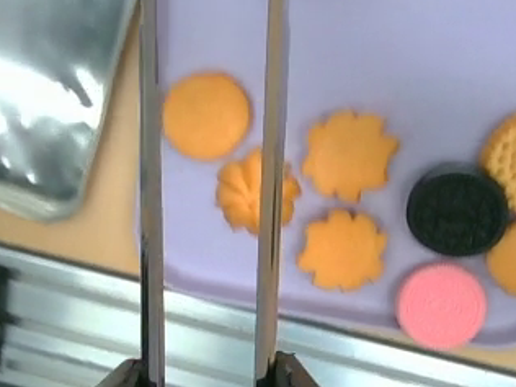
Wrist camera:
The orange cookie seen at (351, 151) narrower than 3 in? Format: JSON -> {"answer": true}
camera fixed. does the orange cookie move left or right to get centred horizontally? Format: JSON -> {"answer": "left"}
